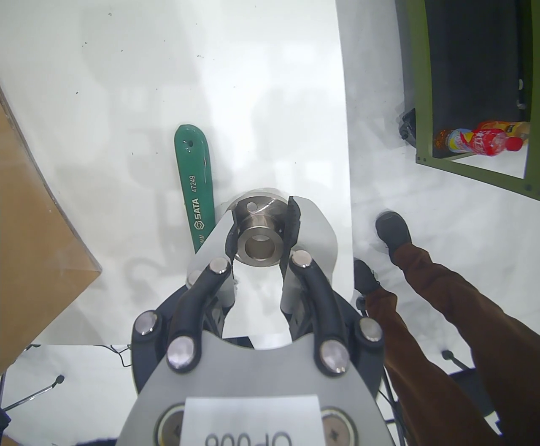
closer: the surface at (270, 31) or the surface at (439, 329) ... the surface at (270, 31)
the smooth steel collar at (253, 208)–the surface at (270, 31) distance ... 0.099m
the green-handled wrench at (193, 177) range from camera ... 0.136m
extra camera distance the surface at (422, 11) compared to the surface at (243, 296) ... 0.265m
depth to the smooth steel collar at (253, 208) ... 0.125m
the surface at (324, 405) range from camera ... 0.047m
